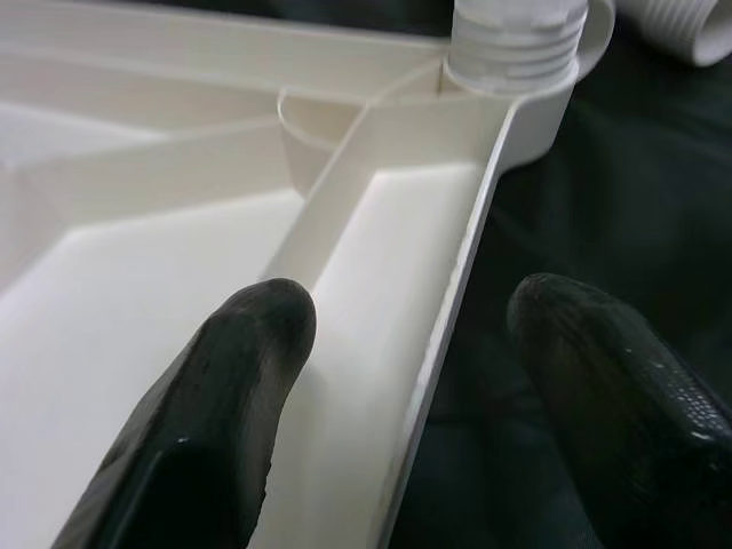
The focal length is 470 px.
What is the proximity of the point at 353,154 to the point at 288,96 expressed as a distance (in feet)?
0.14

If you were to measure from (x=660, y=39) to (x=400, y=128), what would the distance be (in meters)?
0.16

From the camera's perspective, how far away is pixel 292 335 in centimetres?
8.6

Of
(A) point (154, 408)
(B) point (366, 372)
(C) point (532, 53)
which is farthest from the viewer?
(C) point (532, 53)

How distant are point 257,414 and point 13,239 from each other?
18.7cm

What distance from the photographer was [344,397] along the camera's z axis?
11.9cm

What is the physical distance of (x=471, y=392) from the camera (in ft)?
0.42

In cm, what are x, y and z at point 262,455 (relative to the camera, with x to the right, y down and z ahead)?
(-1.6, 2.7, 6.8)

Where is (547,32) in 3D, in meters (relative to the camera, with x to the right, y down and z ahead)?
(0.063, -0.086, 0.165)

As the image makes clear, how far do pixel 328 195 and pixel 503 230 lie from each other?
2.66 inches

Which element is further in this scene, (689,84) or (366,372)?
(689,84)

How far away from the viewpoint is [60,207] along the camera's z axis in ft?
0.66

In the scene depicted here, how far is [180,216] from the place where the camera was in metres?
0.21

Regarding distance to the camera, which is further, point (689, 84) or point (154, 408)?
point (689, 84)

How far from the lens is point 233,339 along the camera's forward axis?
0.225 ft

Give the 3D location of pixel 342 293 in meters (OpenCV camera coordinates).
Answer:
(-0.010, 0.007, 0.165)

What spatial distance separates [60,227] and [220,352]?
18.4 centimetres

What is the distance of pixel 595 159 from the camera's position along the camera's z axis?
0.20 metres

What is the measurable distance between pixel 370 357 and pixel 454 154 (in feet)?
0.34

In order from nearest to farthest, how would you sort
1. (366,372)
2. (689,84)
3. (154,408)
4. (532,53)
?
(154,408), (366,372), (532,53), (689,84)

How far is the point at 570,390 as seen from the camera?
0.247 feet

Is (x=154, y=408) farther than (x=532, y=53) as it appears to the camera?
No

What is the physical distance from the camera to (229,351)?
6.6cm
